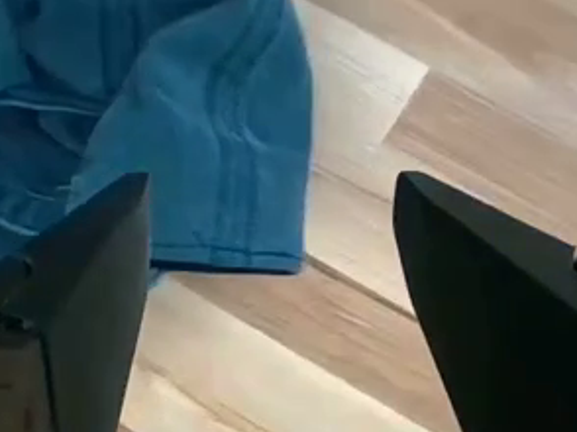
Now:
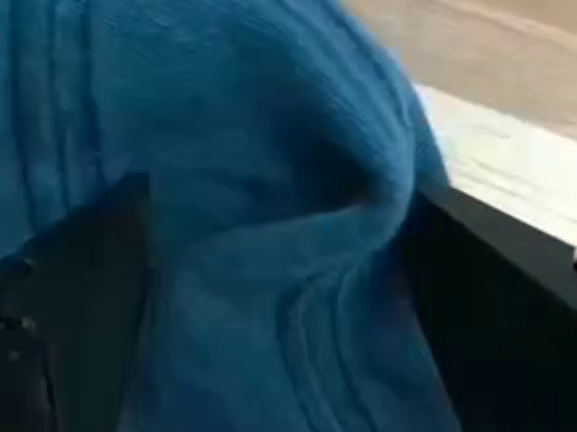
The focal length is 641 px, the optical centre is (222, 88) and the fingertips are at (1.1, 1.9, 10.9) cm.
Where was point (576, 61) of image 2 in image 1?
[389, 0]
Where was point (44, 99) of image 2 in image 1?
out of view
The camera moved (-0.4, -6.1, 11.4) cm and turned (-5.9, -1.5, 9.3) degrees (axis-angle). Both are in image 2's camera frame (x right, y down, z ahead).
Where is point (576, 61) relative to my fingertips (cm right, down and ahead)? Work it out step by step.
Match in image 1: (389, 0)
Lens distortion: small
With the camera's turn undone = (389, 0) rotated by (5.9, 1.5, -9.3) degrees = (388, -97)
Shift in x = 388 - 576 = -188 px
Pixels from centre = 388 - 222 = 166 px
Depth = (focal length * move right - pixels from centre * move ahead) / shift = (641 * (-0.4) - 166 * 11.4) / (-188) = (-256.4 - 1892.4) / (-188) = -2148.8 / (-188) = 11.4 cm
Right of the camera = (x - centre x) * depth / focal length = (576 - 222) * 11.4 / 641 = 6.3 cm
Down from the camera = (y - centre y) * depth / focal length = (61 - 88) * 11.4 / 641 = -0.5 cm
From the fingertips = (right, down, depth) - fingertips = (6.3, -0.5, 11.4) - (1.1, 1.9, 10.9) = (5.2, -2.4, 0.5) cm
Between the fingers? no
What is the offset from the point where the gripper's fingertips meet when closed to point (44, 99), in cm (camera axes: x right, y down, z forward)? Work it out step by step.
Match in image 1: out of view, so can't triangulate
Depth ≈ 10.4 cm
Right of the camera = (x - centre x) * depth / focal length = (44 - 222) * 10.4 / 641 = -2.9 cm
Down from the camera = (y - centre y) * depth / focal length = (99 - 88) * 10.4 / 641 = 0.2 cm
From the fingertips = (right, down, depth) - fingertips = (-2.9, 0.2, 10.4) - (1.1, 1.9, 10.9) = (-4.0, -1.7, -0.5) cm
Between the fingers? maybe
